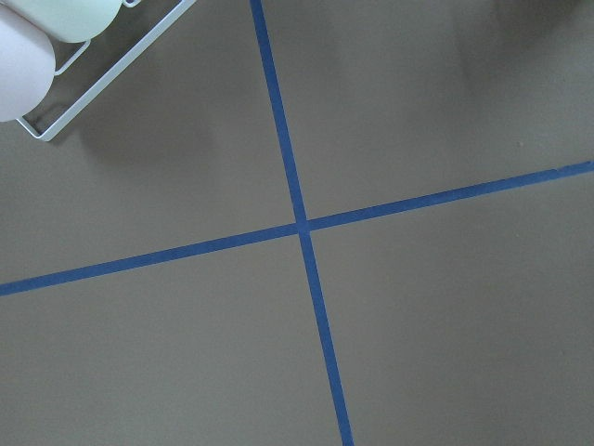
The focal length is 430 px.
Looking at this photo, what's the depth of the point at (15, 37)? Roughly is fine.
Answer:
It's roughly 27 cm from the lens.
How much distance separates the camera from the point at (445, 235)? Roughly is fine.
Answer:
Its depth is about 39 cm.
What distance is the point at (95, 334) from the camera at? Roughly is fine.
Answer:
Depth: 38 cm.
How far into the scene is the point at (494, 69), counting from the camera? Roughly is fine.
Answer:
It's roughly 39 cm from the lens.
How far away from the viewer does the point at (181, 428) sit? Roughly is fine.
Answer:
The point at (181, 428) sits about 38 cm away.
